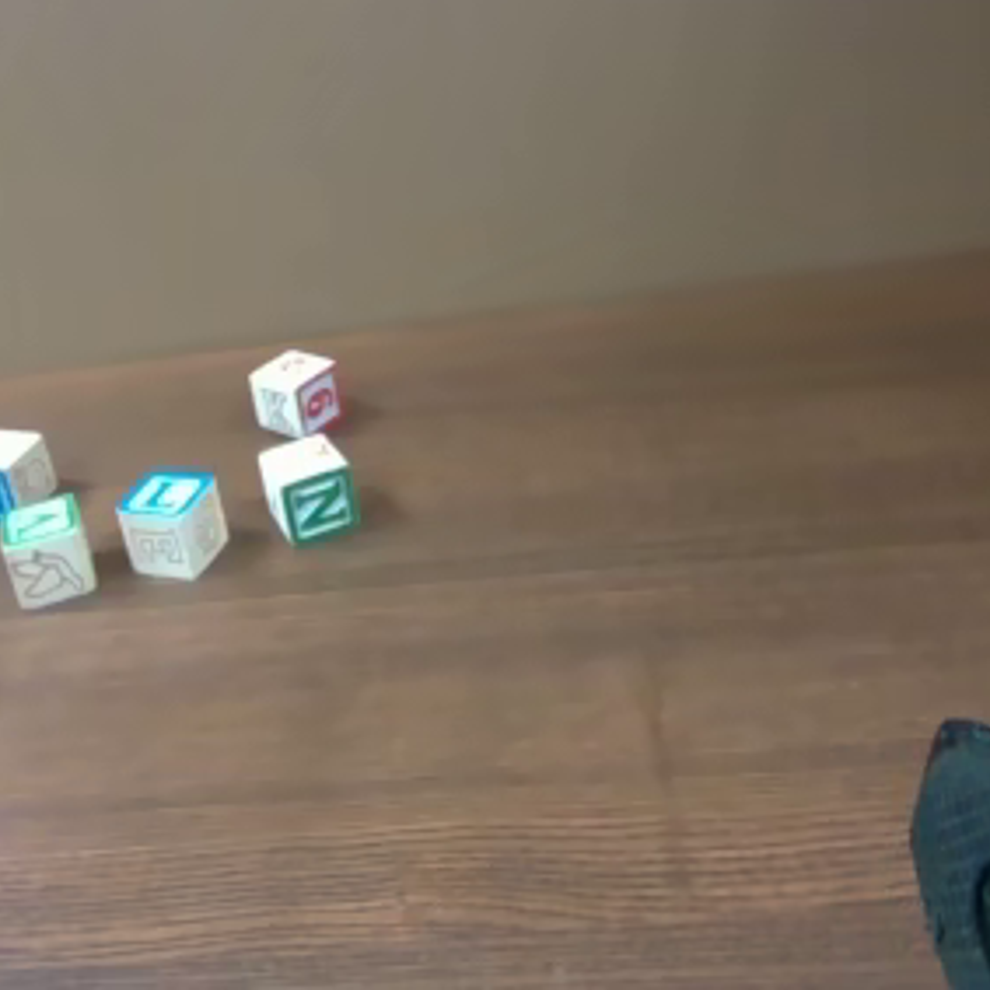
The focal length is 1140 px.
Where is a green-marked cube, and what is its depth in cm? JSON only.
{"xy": [306, 470], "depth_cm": 45.1}
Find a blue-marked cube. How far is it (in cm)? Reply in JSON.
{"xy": [5, 470], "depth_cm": 49.2}
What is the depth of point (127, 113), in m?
0.591
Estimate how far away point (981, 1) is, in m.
0.562
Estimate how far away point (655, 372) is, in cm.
54.0
